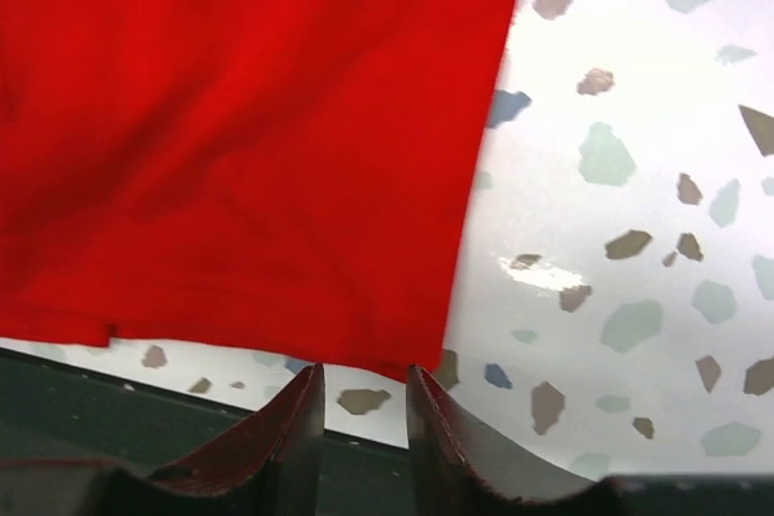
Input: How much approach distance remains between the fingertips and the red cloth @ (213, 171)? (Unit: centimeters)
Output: Approximately 5.9 centimeters.
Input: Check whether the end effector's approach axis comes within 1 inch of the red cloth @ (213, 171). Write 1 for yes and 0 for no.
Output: 0
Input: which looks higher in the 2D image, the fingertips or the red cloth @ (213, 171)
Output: The red cloth @ (213, 171).
